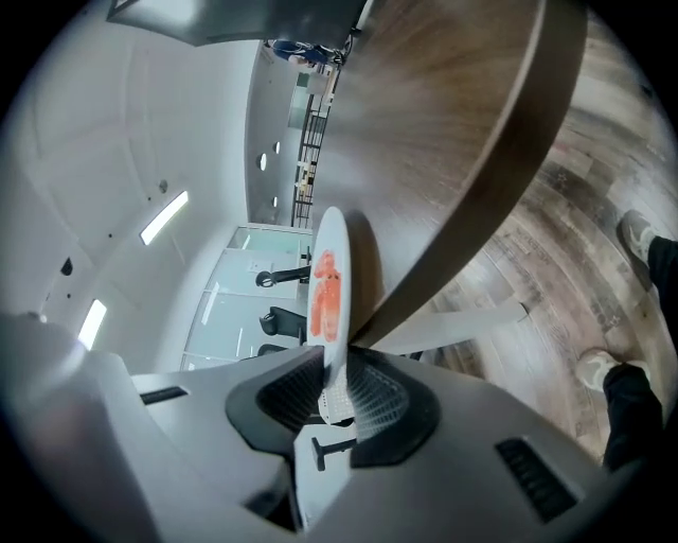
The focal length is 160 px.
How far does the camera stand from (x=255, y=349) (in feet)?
6.722

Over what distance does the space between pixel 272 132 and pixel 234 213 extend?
2192 mm

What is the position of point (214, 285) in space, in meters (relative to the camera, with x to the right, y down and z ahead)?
(-2.336, 0.320, 2.579)

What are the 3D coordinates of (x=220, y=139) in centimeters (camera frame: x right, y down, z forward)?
(-231.1, -255.4, 220.3)

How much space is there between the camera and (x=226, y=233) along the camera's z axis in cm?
349.1

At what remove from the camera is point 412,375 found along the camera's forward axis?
0.065m

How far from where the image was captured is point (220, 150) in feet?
7.711

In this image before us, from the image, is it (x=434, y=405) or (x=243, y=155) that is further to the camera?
(x=243, y=155)

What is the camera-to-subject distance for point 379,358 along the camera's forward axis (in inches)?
3.25

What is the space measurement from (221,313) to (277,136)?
4.032 meters

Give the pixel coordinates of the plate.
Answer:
(328, 285)

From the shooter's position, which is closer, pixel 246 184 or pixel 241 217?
pixel 246 184

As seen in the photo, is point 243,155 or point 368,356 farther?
point 243,155

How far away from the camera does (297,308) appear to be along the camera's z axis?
8.685 ft

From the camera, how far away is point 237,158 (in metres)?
2.601

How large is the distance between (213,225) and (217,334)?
2.795 m

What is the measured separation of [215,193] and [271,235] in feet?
5.589

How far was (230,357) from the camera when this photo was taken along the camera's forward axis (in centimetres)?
187.9
